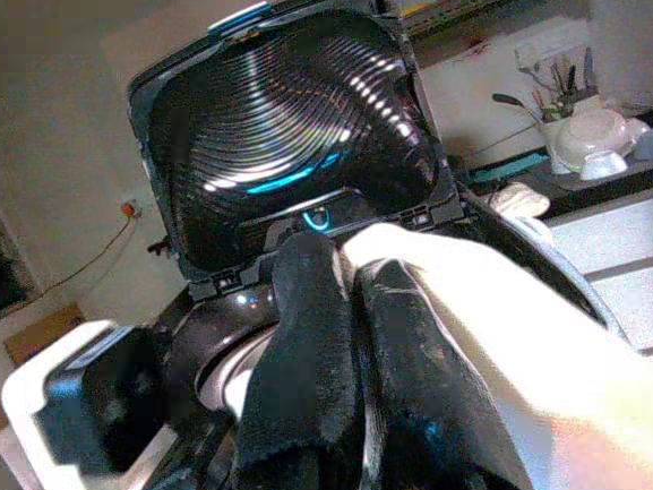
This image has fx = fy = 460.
Depth estimate for pixel (479, 396), please.
6.0 cm

Tell me the distance from the viewpoint to the raised washer lid at pixel (292, 118).
71.6 cm

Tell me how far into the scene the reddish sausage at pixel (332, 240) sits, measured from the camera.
Not in view

